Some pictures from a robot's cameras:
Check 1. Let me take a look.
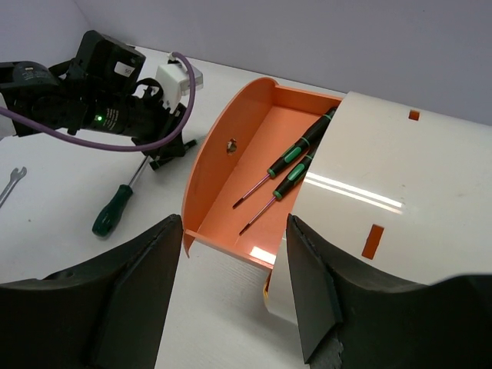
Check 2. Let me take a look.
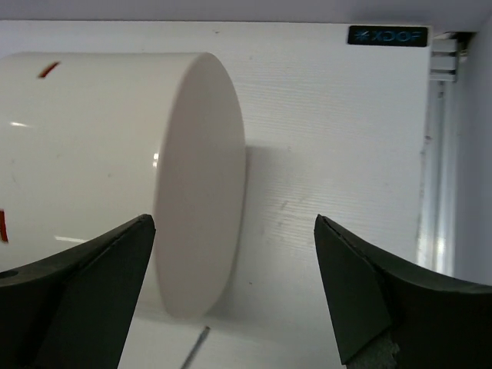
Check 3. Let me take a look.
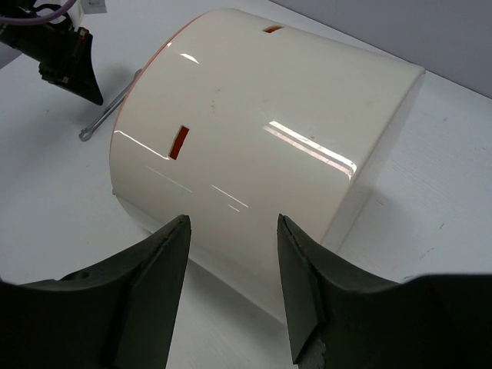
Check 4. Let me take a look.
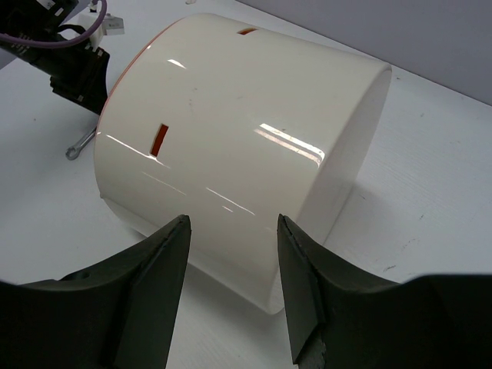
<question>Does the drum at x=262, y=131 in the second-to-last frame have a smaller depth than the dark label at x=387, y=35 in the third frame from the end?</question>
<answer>Yes</answer>
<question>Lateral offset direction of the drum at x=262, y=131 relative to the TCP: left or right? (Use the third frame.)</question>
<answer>right</answer>
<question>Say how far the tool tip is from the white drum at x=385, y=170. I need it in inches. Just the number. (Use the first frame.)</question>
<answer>4.6</answer>
